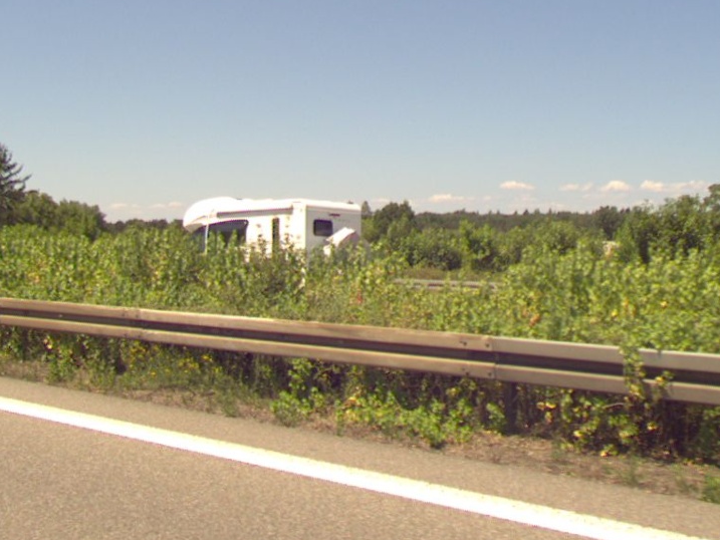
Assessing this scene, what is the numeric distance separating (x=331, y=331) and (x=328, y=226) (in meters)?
17.6

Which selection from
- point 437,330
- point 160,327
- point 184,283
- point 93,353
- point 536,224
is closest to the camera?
point 437,330

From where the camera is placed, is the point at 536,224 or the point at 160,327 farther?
the point at 536,224

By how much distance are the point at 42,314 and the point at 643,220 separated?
27945 mm

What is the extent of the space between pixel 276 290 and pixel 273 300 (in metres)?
0.14

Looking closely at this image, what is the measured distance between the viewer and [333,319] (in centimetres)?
865

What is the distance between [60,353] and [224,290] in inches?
73.0

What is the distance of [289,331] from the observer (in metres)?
8.14

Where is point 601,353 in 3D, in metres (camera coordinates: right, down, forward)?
(1.52, 0.51, 6.37)

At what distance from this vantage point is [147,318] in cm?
939

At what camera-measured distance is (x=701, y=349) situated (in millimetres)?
6097

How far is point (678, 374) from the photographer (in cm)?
623

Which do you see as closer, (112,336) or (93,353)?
(112,336)

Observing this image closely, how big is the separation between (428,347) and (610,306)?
4.88 ft

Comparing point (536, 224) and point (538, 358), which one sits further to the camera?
point (536, 224)

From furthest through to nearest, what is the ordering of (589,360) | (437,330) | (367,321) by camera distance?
1. (367,321)
2. (437,330)
3. (589,360)

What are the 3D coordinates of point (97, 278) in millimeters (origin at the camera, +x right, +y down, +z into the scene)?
(-3424, 103, 13086)

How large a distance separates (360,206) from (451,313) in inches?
632

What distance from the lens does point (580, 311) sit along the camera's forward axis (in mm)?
7270

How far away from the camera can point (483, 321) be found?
8673mm

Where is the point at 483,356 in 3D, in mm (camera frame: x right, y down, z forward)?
(850, 575, 6942)

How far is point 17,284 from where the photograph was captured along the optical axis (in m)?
13.3

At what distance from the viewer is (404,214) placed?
25.3 meters
